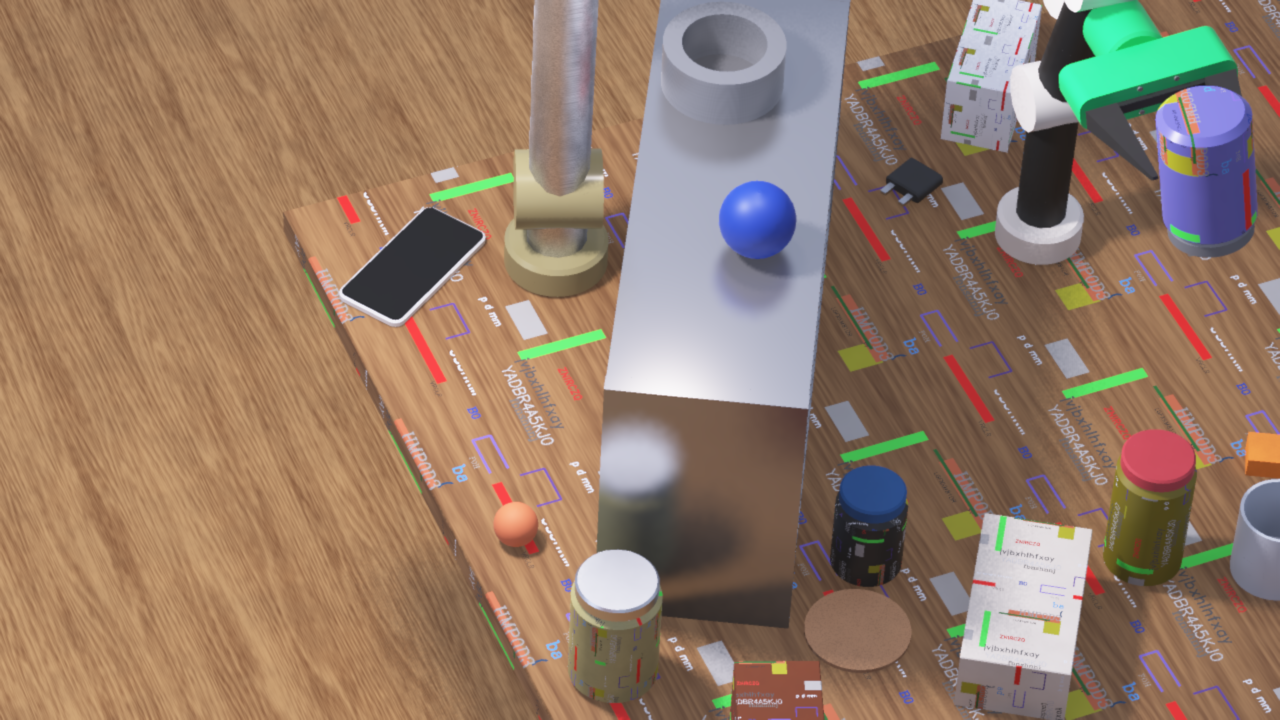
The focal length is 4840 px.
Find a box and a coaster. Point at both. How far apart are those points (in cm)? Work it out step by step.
Box: pixel (1023, 617), depth ≈ 416.6 cm
Coaster: pixel (857, 630), depth ≈ 422.8 cm
Gap in the image plane ≈ 14.1 cm
Depth gap = 422.8 - 416.6 = 6.2 cm
Straight-line distance = √(gap in the image plane² + depth gap²) = √(14.1² + 6.2²) = 15.4 cm
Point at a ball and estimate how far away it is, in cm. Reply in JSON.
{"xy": [515, 524], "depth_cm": 425.9}
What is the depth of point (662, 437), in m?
4.074
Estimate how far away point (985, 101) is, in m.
4.628
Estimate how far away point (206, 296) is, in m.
5.625
